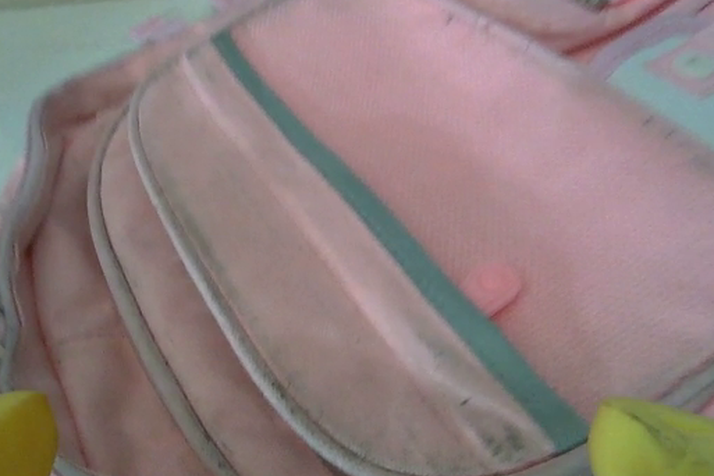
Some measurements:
Q: how far are the fingertips from the soft pink fabric backpack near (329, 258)? Tell me briefly.
Answer: About 7.3 centimeters.
